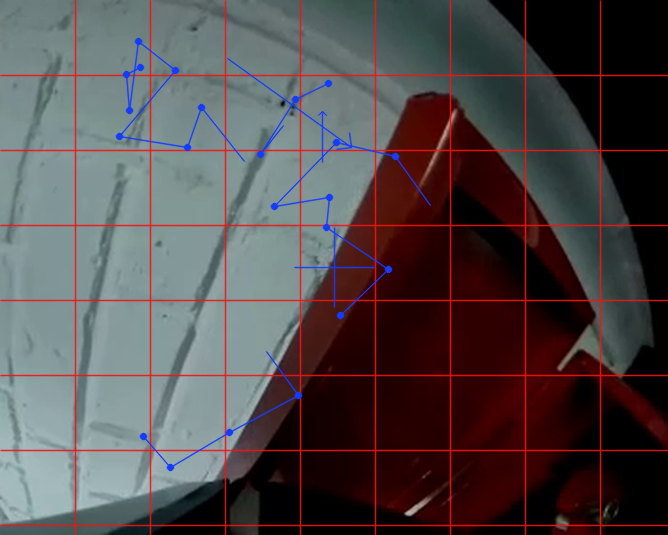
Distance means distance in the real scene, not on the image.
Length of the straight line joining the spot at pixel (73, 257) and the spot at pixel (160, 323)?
0.061 meters.

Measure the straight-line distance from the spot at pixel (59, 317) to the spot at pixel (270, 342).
0.129 meters.

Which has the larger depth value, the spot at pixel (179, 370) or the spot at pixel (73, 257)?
The spot at pixel (179, 370).

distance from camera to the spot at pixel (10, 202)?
0.094 meters.

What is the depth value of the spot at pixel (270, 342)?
0.160 meters.

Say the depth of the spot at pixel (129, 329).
0.132 meters.

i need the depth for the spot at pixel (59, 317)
0.116 meters.

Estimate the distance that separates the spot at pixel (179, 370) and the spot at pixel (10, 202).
0.140 meters.

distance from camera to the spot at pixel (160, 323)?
0.138 meters.

